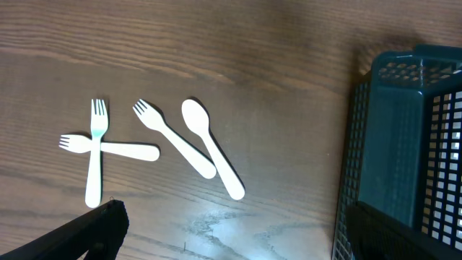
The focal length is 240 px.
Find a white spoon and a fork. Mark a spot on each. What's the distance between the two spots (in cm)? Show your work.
White spoon: at (195, 115), depth ≈ 34.5 cm
Fork: at (149, 115), depth ≈ 34.8 cm
Difference across the image ≈ 6.8 cm
Depth difference = 34.8 − 34.5 = 0.3 cm
Distance = √(difference across the image² + depth difference²) = √(6.8² + 0.3²) = 6.8 cm
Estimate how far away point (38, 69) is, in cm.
36.9
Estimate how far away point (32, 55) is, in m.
0.371
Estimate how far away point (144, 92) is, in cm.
35.7
